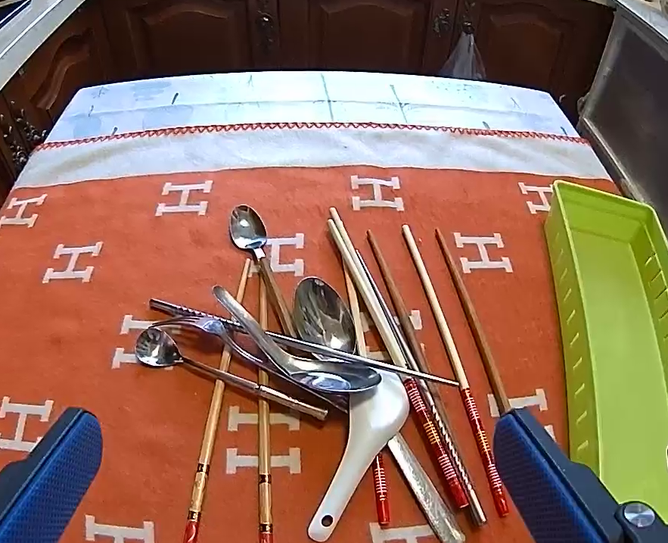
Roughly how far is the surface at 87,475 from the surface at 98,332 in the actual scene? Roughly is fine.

Approximately 243 mm.

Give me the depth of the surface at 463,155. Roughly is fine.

Approximately 462 mm.

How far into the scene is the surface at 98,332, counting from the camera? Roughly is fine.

Approximately 309 mm.

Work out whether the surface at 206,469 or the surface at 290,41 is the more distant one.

The surface at 290,41.

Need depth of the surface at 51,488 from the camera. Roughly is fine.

Approximately 77 mm.

